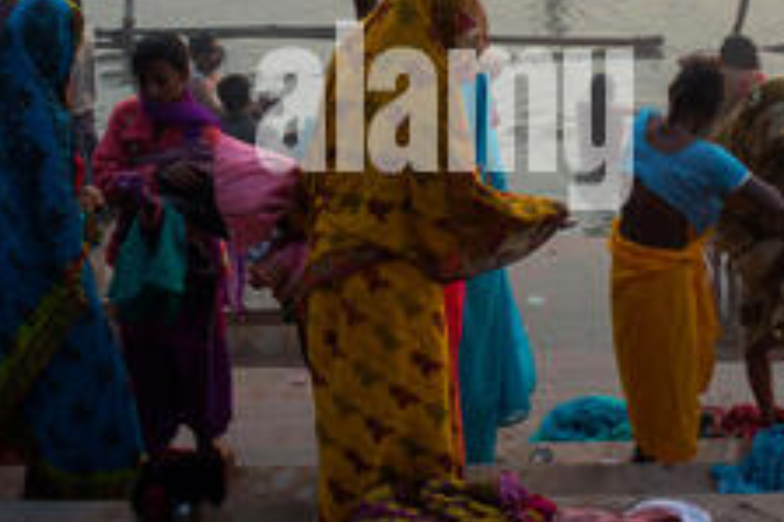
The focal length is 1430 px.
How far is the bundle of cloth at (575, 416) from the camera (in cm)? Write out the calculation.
Edge pixels: (533, 432), (631, 429)
Real size ≈ 35.2 cm
Size in the image = √((631 - 533)² + (432 - 429)²) = 98 px
Distance = focal length × real size / size in the image = 1430 × 35.2 / 98 = 513.6 cm
